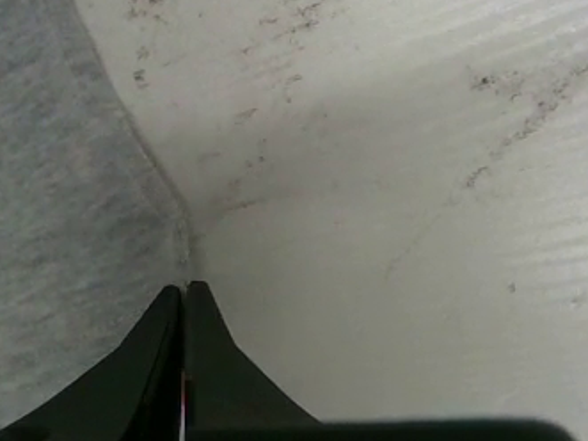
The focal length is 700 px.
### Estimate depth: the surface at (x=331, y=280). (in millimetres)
151 millimetres

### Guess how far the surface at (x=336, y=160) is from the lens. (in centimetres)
14.3 centimetres

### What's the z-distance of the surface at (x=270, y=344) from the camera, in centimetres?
15.7 centimetres

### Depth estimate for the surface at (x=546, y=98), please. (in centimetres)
13.5 centimetres

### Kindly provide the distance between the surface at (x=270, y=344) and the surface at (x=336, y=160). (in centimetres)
4.4 centimetres

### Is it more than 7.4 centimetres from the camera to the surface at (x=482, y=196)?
Yes

